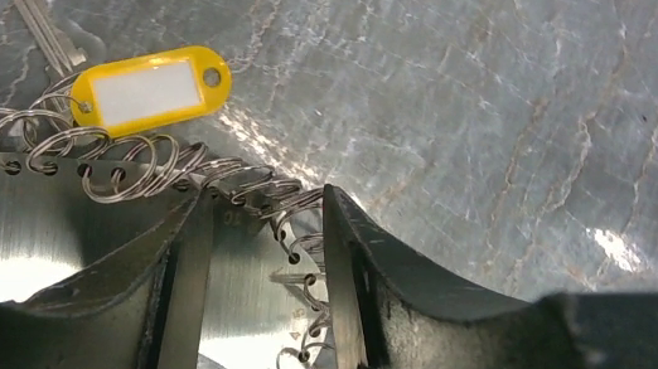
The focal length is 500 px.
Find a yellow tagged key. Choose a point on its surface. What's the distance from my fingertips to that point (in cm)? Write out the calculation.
Where the fingertips would meet: pixel (266, 200), depth: about 14.9 cm
Yellow tagged key: pixel (154, 91), depth: about 14.7 cm
Ahead = object depth - fingertip depth = 14.7 - 14.9 = -0.2 cm
Right of the fingertips: about -3.3 cm
Down from the fingertips: about -3.3 cm
Straight-line distance = sqrt(ahead^2 + right^2 + down^2) = sqrt((-0.2)^2 + (-3.3)^2 + (-3.3)^2) = 4.7 cm
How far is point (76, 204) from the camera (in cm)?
14.4
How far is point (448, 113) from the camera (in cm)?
18.7
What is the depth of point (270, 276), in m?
0.164
